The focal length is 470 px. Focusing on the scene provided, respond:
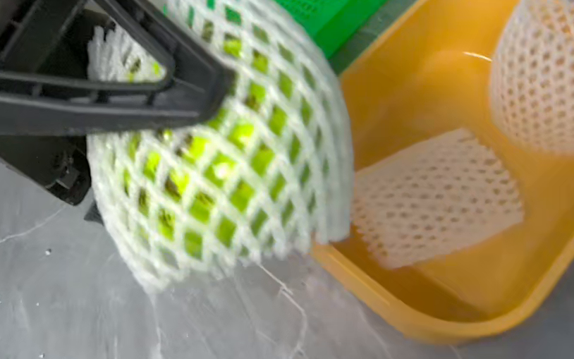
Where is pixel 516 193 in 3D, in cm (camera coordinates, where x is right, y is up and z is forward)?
(14.0, -0.7, 34.2)

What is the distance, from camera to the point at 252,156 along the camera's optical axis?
0.409 ft

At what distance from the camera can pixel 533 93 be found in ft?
1.119

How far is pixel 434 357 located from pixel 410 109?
0.178 meters

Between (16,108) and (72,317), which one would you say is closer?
(16,108)

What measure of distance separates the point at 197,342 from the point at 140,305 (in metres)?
0.050

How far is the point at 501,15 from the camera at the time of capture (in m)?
0.394

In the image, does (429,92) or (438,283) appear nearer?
(438,283)

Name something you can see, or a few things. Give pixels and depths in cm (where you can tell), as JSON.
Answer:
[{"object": "foam net", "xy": [278, 65]}, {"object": "yellow tray", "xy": [475, 315]}, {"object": "custard apple", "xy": [218, 167], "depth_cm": 12.4}]

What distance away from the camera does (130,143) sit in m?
0.124

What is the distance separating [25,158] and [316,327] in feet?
0.760

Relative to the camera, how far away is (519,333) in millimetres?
326

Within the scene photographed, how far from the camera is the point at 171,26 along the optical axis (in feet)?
0.394

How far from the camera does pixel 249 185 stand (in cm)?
12.4

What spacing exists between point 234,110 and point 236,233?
0.030 meters

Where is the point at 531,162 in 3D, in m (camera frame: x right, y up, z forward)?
(0.166, 0.013, 0.381)

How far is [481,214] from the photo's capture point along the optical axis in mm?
332

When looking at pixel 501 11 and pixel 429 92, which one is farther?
pixel 429 92
